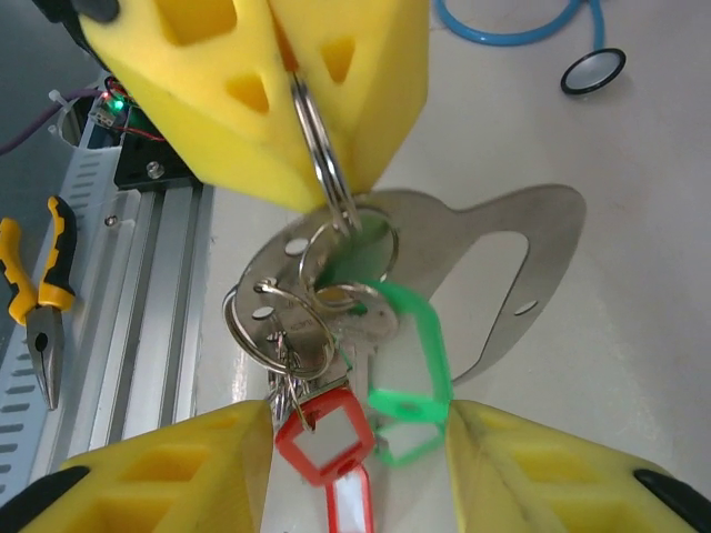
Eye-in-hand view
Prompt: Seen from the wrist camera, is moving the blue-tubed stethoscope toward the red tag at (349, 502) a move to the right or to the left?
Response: left

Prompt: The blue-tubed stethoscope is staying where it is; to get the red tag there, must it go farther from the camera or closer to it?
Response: farther

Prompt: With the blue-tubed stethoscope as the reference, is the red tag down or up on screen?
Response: down

